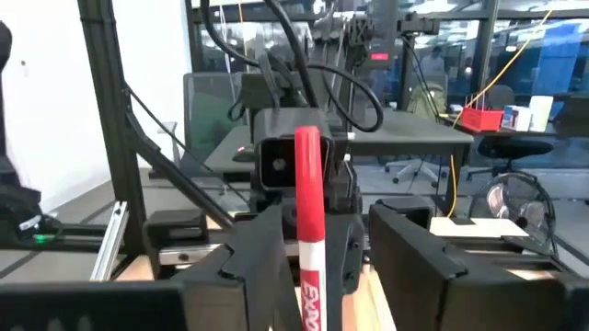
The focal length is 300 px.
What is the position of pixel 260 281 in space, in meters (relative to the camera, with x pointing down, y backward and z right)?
(0.029, -0.073, -0.010)

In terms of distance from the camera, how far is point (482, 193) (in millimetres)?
1967

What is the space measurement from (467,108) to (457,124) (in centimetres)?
13.7

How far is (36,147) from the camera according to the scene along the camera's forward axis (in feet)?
7.865

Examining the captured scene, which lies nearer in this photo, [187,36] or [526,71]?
[187,36]

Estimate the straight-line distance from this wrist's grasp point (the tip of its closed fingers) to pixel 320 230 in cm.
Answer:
1.5

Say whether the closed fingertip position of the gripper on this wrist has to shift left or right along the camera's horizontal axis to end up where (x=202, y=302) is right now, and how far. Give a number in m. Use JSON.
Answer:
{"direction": "left", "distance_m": 0.024}

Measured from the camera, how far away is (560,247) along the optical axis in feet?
7.283

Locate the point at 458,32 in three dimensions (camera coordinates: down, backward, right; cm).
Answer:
(-150.1, -330.7, 177.6)

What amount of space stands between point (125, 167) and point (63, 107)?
2.840 meters

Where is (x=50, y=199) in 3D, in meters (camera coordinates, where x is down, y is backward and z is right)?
(0.284, -2.532, -2.159)

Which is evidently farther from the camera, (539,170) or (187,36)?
(539,170)

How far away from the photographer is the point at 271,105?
0.226 m

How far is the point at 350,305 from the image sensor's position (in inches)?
16.98

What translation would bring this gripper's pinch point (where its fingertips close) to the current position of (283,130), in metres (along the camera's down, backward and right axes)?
(-0.040, -0.071, -0.021)

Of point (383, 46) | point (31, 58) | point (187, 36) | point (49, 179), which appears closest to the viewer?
point (383, 46)

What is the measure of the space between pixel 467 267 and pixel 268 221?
54 millimetres

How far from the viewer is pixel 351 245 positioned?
0.185 m

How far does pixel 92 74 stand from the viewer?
43.6 centimetres

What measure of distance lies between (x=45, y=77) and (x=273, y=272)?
3.246m

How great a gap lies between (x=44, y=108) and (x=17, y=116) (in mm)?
229

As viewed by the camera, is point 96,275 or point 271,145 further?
point 96,275

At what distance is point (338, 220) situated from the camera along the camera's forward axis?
180mm

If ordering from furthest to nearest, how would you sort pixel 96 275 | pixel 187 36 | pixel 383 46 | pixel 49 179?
1. pixel 187 36
2. pixel 49 179
3. pixel 383 46
4. pixel 96 275

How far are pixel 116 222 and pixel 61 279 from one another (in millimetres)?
123

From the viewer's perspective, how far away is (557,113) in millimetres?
2274

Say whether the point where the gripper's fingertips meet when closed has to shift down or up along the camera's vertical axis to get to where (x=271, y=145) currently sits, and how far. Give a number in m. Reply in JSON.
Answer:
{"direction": "up", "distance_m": 0.031}
